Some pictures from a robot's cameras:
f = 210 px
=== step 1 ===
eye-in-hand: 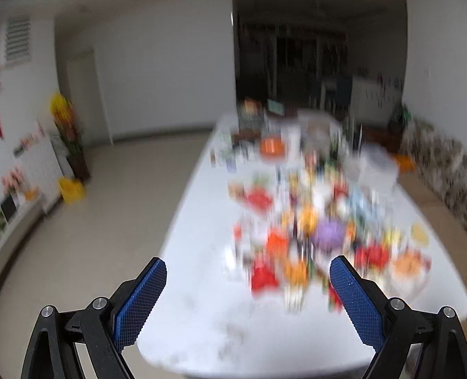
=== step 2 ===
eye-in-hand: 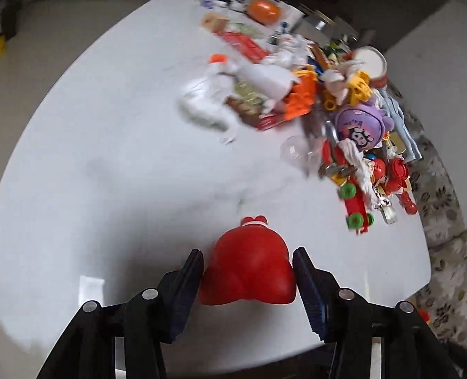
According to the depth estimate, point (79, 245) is 0.11 m from the camera.
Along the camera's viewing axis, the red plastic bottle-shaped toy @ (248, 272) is 0.09 m out.
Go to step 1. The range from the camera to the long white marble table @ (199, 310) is 0.36 m.
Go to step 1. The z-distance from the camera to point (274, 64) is 5.19 m.
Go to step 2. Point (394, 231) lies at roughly 0.30 m from the camera.
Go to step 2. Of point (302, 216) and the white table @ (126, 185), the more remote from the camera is point (302, 216).
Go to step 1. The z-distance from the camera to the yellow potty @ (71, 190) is 2.02 m.
